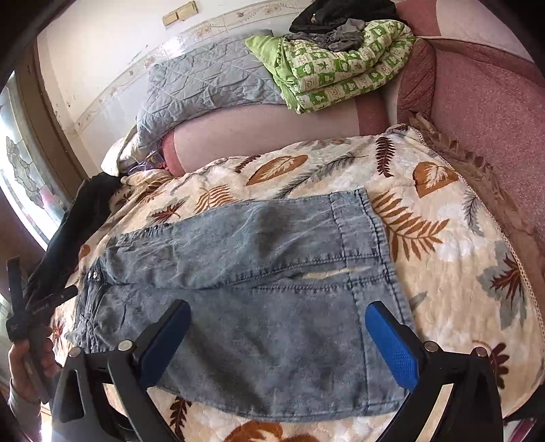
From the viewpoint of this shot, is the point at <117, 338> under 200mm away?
no

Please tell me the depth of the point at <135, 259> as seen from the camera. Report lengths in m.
Close to 0.333m.

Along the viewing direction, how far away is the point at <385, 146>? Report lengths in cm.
I'd say 45.2cm.

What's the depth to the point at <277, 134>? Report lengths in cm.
Roughly 57.6cm from the viewpoint.

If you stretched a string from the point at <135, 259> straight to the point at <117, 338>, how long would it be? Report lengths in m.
The distance is about 0.155m.

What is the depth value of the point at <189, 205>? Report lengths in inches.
It's about 19.1in away.

